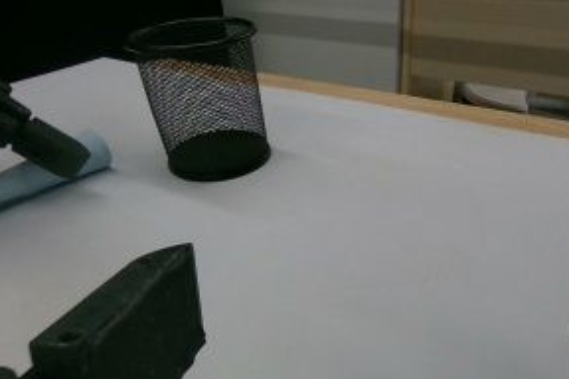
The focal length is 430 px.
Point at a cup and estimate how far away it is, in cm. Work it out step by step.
Pixel: (204, 95)
Edges: (150, 106), (260, 93)
Span in pixels = sqrt((260 - 150)^2 + (106 - 93)^2) = 111 px
Real span: about 7.7 cm
Distance = focal length * real span / span in pixels = 430 * 7.7 / 111 = 29.8 cm
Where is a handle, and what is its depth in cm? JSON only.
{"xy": [22, 180], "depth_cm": 30.3}
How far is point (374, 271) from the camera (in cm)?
23.7
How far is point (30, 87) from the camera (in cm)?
52.7
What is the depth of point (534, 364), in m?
0.185
